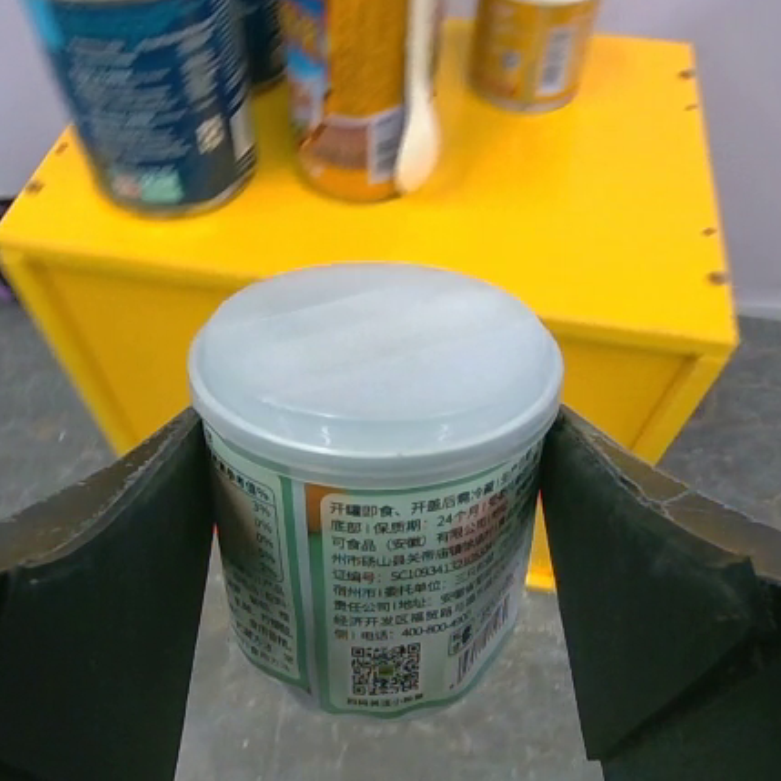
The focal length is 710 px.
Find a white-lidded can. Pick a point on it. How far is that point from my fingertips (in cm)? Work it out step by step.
Where the fingertips would meet: at (380, 426), depth ≈ 14.9 cm
White-lidded can: at (375, 397), depth ≈ 11.1 cm
Forward = object depth - fingertip depth = 11.1 - 14.9 = -3.8 cm
Right of the fingertips ≈ 0.0 cm
Down from the fingertips ≈ -0.9 cm
Distance = sqrt(forward^2 + right^2 + down^2) = sqrt((-3.8)^2 + 0.0^2 + (-0.9)^2) = 3.9 cm
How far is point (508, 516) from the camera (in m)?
0.122
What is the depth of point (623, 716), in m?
0.095
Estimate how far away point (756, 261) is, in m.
0.739
